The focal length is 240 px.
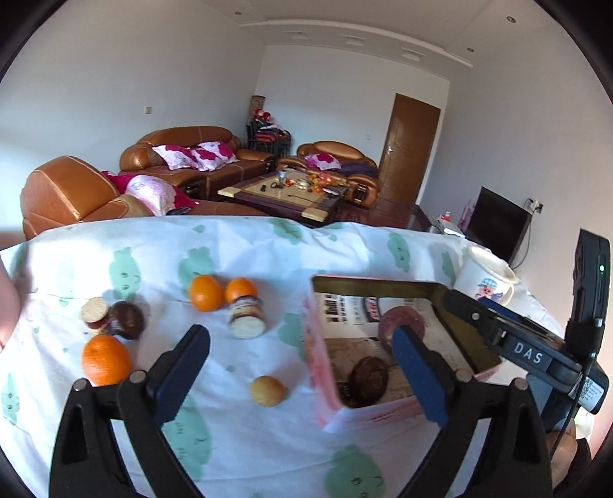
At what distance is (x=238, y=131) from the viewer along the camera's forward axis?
3.734 meters

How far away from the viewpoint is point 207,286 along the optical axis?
0.749 feet

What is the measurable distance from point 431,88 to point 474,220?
10.523 feet

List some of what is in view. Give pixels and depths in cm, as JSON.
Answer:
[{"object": "pink tin box", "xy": [326, 368], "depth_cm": 15.3}, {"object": "white cloth", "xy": [238, 245], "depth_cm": 26.6}, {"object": "dark round fruit", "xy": [127, 320], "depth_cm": 17.1}, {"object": "small yellow fruit", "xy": [267, 391], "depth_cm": 15.7}]

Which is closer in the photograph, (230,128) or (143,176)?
(143,176)

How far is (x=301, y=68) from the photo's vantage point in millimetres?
3317

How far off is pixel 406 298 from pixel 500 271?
172mm

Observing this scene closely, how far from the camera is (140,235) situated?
0.231 metres

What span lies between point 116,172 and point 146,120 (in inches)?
27.21

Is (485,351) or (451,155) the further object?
(451,155)

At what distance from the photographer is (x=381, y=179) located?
4040mm

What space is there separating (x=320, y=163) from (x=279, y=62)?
249.8cm

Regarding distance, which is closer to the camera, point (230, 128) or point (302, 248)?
point (302, 248)

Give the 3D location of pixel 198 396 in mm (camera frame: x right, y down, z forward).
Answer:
(-81, 108, 153)

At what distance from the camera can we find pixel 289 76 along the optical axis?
3441 millimetres

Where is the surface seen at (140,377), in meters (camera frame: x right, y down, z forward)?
(-0.056, 0.041, 0.061)

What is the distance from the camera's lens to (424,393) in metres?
0.068

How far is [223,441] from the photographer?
0.414 feet
